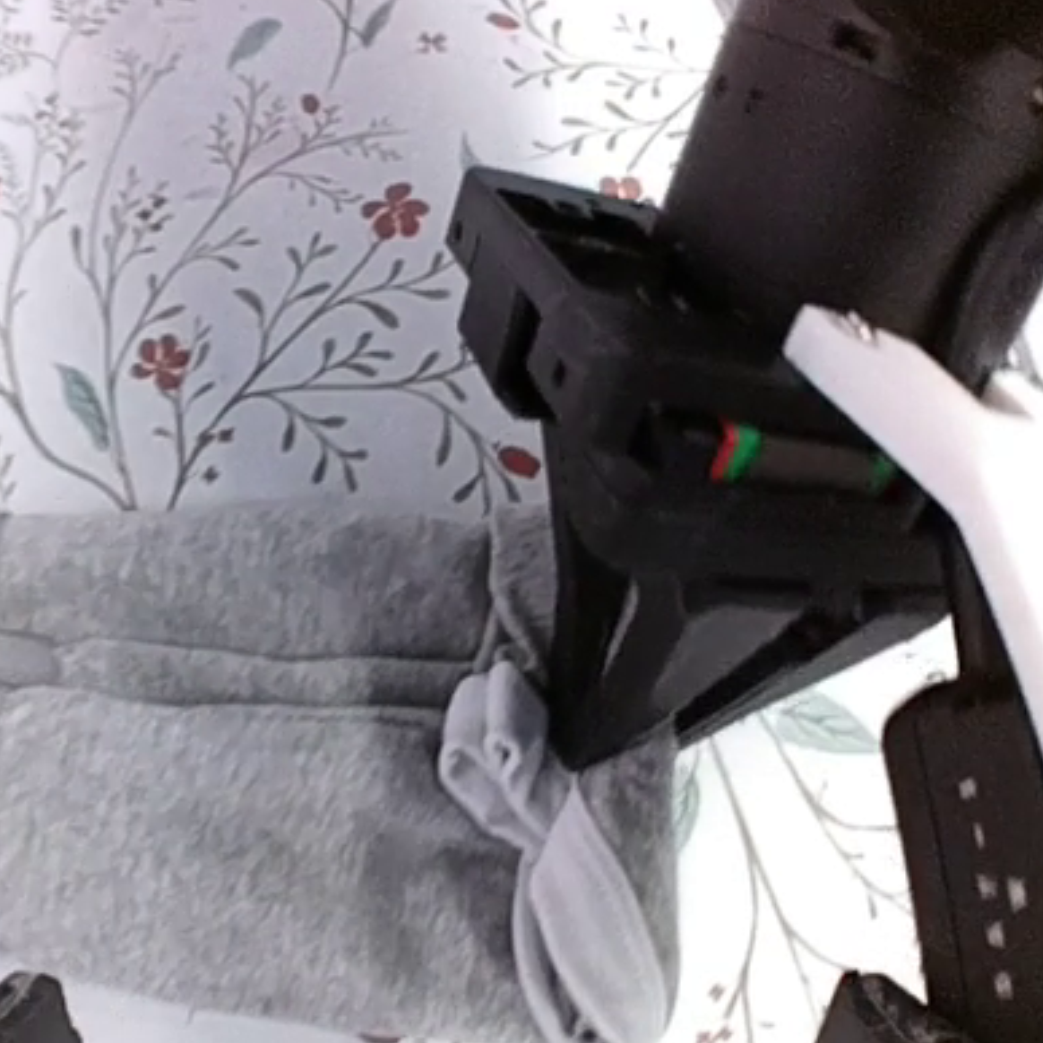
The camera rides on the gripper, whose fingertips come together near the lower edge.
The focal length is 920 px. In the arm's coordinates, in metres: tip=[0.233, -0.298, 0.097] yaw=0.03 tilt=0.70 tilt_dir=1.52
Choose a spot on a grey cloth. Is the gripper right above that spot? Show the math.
Grey cloth: at (213, 815)
Where the gripper would land: (424, 941)
Offset right in the image ~ -0.041 m
Offset up in the image ~ 0.024 m
Image right, in the arm's axes = (cos(yaw), sin(yaw)) = (cos(0.03), sin(0.03)) = (1.000, 0.030)
Image up, in the arm's axes = (-sin(yaw), cos(yaw)) = (-0.030, 1.000)
Move = offset right * image right + offset up * image up = -0.041 * (1.000, 0.030) + 0.024 * (-0.030, 1.000) = (-0.042, 0.023) m
Goal = tip + move = (0.233, -0.298) + (-0.042, 0.023) = (0.191, -0.275) m
Length of the move = sqrt((-0.042)**2 + 0.023**2) = 0.048 m
Lined up (within 0.02 m)? 0.048 >= 0.02, so no
